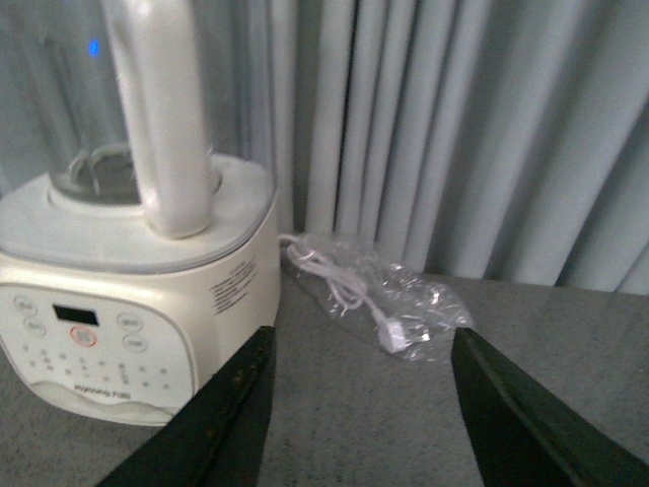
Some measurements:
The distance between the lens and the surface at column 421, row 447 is 343 mm.
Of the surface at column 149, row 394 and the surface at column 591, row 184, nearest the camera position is the surface at column 149, row 394.
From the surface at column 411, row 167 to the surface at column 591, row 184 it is 213 mm.
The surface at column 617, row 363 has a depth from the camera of 442 mm.
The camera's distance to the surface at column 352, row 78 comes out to 431 mm.
